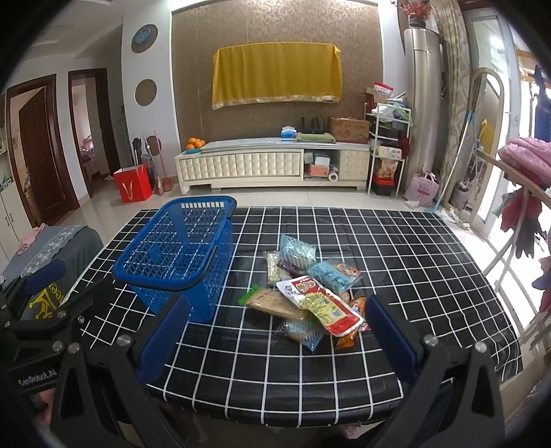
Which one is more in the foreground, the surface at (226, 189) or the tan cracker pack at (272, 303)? tan cracker pack at (272, 303)
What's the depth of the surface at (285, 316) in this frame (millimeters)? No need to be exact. 326
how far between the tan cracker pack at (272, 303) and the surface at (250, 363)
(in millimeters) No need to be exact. 110
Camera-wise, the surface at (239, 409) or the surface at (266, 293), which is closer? surface at (239, 409)
